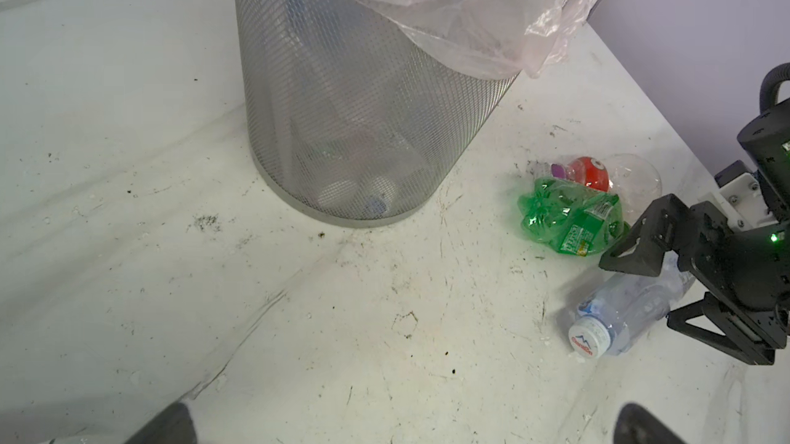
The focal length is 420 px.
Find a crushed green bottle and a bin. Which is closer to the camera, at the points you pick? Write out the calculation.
Crushed green bottle: pixel (573, 220), depth ≈ 44.5 cm
Bin: pixel (339, 119), depth ≈ 29.4 cm
Comparison: 29.4 < 44.5
Closer: bin
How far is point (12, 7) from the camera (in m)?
0.422
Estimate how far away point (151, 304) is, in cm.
31.6
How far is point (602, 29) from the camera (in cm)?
83.8
